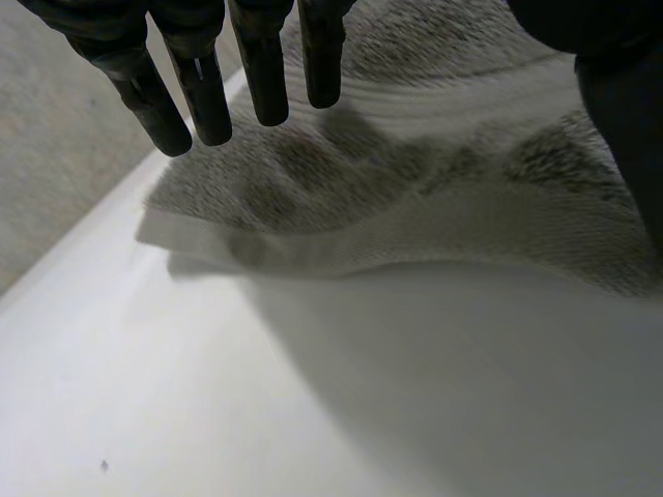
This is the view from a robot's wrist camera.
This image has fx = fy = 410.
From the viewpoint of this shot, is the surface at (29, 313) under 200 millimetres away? no
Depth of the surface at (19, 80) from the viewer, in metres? 0.522
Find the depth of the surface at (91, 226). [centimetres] 57.6
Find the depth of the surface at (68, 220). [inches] 23.5
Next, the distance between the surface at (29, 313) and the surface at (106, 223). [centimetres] 14.8
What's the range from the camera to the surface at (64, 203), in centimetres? 58.8
